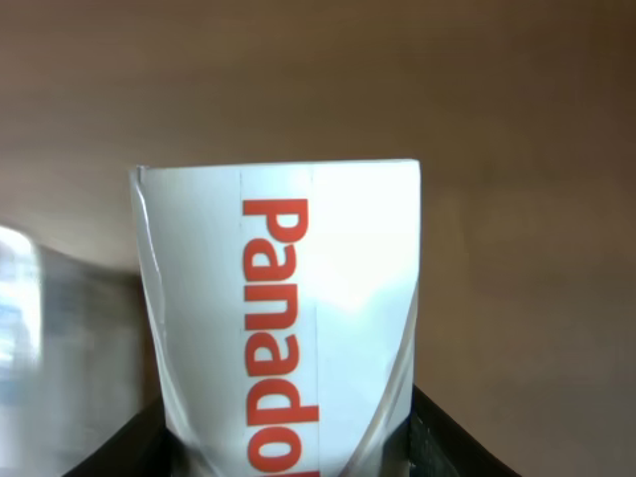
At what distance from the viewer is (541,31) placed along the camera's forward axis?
0.840 ft

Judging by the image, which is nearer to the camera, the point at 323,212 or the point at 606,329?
the point at 323,212

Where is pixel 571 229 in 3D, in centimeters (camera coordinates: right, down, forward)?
(13.6, -0.5, 23.4)

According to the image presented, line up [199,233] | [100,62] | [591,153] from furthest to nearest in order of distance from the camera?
1. [100,62]
2. [591,153]
3. [199,233]

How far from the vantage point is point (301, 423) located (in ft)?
0.236

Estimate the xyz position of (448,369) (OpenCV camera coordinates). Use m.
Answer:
(0.068, 0.069, 0.228)

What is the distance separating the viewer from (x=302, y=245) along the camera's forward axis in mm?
69

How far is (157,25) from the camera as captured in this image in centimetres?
28.9

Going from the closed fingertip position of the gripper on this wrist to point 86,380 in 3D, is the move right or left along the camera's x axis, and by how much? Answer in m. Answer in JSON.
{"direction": "left", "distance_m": 0.135}

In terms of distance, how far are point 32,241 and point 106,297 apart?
6.7cm

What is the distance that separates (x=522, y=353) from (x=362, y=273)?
7.49 inches

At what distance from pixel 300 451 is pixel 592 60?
0.276 meters

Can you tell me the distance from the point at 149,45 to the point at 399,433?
299 millimetres

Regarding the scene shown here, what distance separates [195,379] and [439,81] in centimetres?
24.0

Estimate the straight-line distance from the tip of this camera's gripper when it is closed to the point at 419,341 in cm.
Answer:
15.1

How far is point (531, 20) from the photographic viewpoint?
0.258 metres

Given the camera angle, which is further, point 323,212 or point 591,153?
point 591,153

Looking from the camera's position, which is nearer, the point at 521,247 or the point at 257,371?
the point at 257,371

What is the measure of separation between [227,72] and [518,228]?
201 mm

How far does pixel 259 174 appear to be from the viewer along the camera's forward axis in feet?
0.223

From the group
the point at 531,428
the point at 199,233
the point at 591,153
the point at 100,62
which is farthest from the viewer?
the point at 100,62

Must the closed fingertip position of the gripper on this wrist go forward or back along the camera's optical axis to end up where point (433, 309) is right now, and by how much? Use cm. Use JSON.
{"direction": "forward", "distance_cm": 14.0}

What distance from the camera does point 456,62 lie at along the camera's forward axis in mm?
259

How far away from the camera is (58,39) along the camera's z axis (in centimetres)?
29.8

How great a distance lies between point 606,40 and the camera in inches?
9.86

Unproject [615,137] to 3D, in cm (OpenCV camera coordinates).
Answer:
(16.3, -5.6, 24.0)

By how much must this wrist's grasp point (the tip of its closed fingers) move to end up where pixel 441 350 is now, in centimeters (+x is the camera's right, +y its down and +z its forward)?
(6.9, 2.5, 13.6)
